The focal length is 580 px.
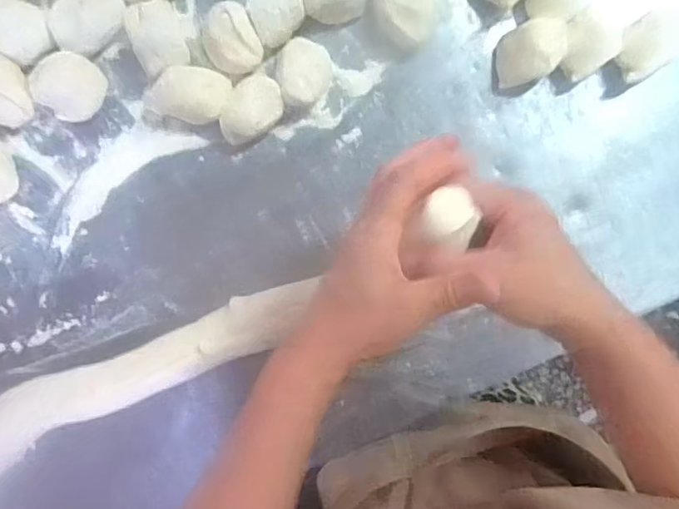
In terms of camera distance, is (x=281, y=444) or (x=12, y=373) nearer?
(x=281, y=444)

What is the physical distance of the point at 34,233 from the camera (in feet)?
1.606

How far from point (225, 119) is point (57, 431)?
0.296 m

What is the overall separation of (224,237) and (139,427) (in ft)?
0.622

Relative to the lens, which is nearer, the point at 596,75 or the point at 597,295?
the point at 597,295

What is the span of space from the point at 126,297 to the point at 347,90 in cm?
26.0

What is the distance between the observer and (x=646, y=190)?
1.673 ft

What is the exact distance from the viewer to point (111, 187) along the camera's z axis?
49.3 cm

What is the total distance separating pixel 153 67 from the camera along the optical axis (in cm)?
46.2

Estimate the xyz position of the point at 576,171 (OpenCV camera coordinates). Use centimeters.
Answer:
(20.7, -7.2, 50.8)

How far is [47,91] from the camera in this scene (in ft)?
1.516

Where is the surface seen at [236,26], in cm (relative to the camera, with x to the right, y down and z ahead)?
(-8.0, -17.8, 45.4)

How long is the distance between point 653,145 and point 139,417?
50.9 cm

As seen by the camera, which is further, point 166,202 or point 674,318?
point 674,318

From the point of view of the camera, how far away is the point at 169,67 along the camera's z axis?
18.06 inches

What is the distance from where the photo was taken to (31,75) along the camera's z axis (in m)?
0.461

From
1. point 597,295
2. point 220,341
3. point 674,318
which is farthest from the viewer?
point 674,318

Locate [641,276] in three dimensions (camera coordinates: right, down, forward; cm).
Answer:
(26.9, 2.0, 51.7)

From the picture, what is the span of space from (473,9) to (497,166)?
5.26 inches

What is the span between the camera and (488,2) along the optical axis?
488 millimetres

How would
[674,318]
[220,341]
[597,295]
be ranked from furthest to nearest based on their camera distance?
[674,318] > [220,341] > [597,295]

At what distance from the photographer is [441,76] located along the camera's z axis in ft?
1.643

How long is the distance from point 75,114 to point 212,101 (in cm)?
11.2
